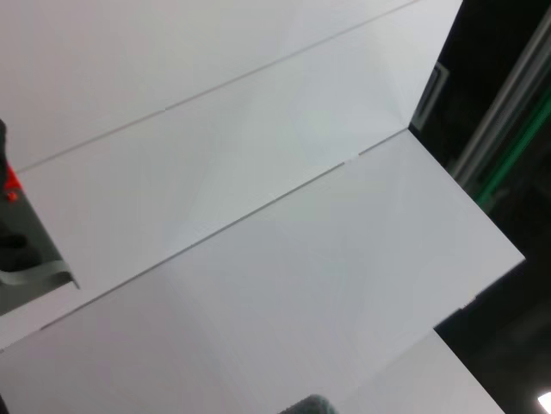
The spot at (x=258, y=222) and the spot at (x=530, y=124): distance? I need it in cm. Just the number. 183.4
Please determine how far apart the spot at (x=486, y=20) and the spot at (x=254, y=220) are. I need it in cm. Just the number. 191.1
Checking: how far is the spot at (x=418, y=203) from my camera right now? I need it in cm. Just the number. 112.7
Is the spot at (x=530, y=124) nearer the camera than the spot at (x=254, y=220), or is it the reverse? spot at (x=254, y=220)
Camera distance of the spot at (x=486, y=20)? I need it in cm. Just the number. 239.9
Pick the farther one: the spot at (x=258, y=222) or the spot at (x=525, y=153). spot at (x=525, y=153)
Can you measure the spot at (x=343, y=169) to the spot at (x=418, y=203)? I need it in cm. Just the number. 17.7
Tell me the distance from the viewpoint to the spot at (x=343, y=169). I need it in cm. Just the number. 112.9
